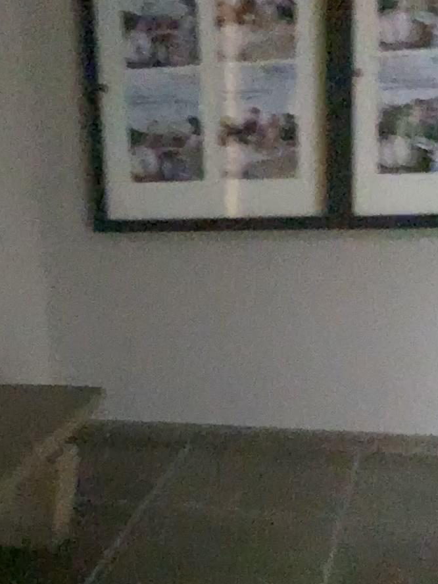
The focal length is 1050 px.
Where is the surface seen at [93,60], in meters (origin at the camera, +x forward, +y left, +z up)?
(4.11, 0.50, 0.91)

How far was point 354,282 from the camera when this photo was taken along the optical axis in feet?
13.3

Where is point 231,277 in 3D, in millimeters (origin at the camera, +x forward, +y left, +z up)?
(4150, -46, 58)

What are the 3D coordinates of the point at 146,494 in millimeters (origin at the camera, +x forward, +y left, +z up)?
(3716, 257, -722)

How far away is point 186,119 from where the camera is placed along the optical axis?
13.3 ft

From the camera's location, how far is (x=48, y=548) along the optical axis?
3260mm

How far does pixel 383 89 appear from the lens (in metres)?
3.87

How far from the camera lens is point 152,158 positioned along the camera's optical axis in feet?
13.5

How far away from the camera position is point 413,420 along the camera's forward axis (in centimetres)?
409

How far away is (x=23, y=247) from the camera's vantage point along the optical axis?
13.3ft

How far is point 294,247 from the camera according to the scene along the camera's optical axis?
4.07 metres

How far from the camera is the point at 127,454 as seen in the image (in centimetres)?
411
